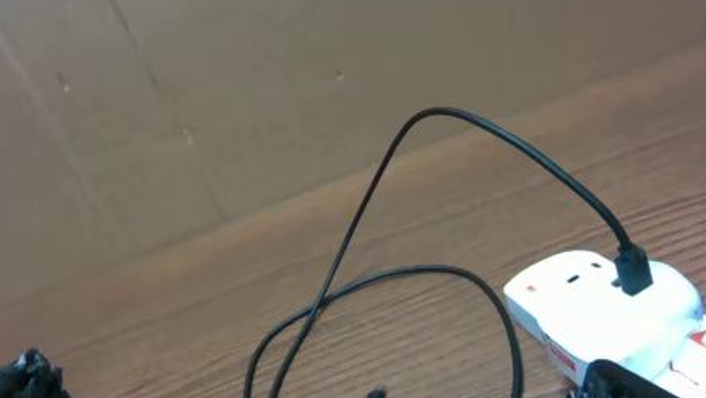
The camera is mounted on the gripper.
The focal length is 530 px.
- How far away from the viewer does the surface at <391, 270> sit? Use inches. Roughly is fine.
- 17 inches or so.
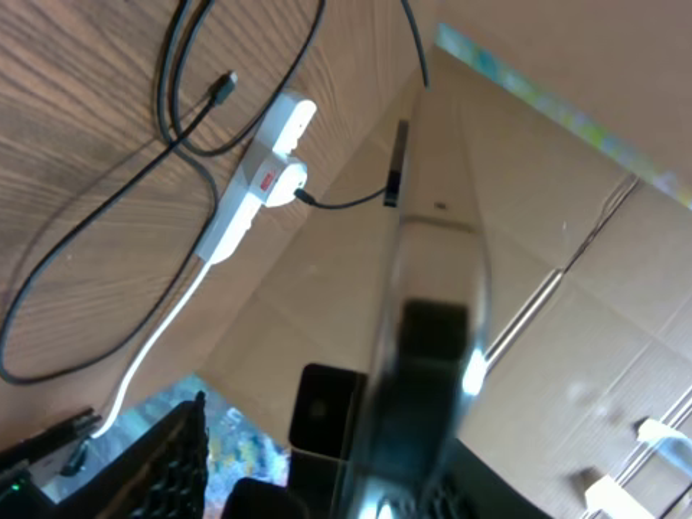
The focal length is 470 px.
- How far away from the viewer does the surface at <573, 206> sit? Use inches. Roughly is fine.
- 34 inches or so.
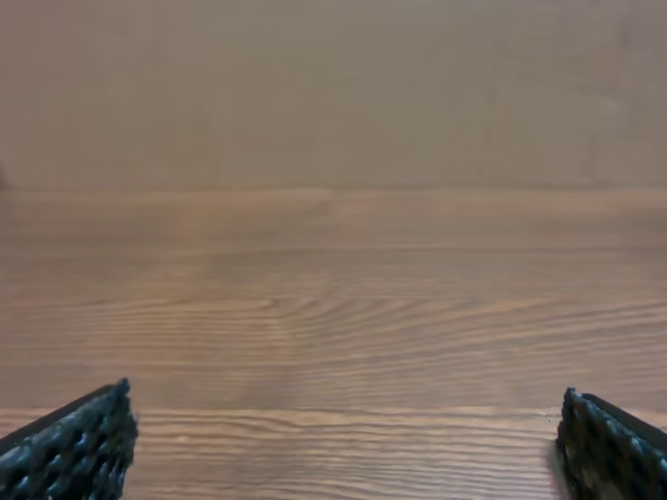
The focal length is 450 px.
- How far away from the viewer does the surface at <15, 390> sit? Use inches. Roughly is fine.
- 13 inches or so.
